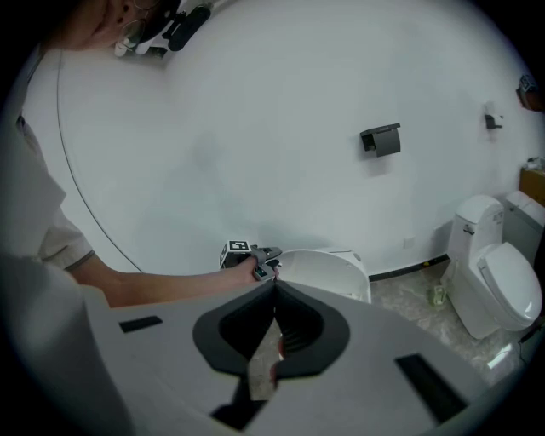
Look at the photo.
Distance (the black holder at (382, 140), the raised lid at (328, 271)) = 0.658 meters
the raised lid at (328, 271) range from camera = 0.584 meters
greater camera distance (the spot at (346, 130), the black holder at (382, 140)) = the spot at (346, 130)
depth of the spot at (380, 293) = 0.751 meters
